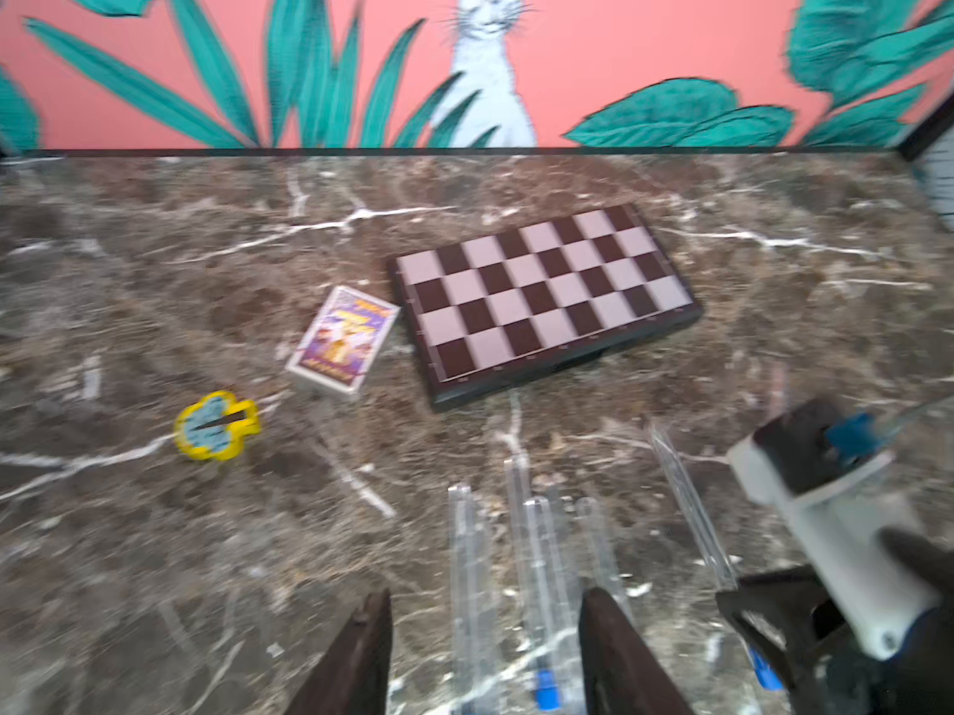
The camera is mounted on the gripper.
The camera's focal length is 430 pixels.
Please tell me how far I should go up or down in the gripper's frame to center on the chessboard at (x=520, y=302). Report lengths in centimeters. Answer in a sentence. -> For the arm to point straight at the chessboard at (x=520, y=302), its up/down shift in gripper coordinates is 4.1 centimeters down.
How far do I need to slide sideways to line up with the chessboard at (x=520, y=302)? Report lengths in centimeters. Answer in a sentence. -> The sideways correction needed to align the end effector with the chessboard at (x=520, y=302) is 3.9 centimeters right.
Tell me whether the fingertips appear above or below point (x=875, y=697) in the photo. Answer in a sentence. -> In the photo, the fingertips are above point (x=875, y=697).
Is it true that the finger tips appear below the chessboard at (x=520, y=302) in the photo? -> Yes.
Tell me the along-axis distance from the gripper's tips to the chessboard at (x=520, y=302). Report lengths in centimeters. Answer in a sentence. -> The axial distance from the jaws to the chessboard at (x=520, y=302) is 31.6 centimeters.
